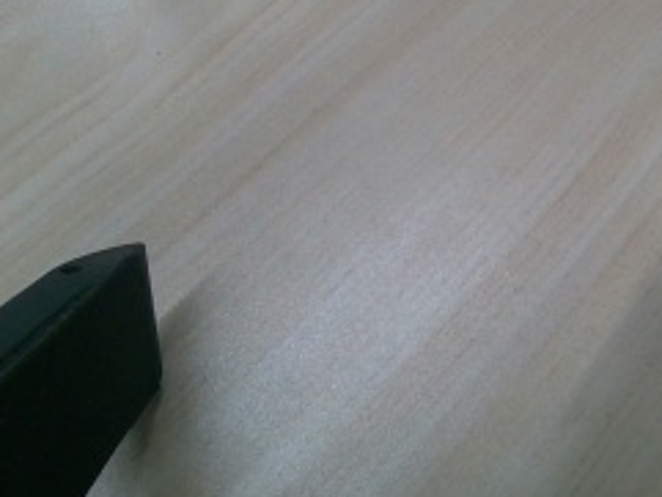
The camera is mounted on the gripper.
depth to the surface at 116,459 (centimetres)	10.9
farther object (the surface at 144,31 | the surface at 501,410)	surface at 144,31
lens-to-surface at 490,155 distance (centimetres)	15.4
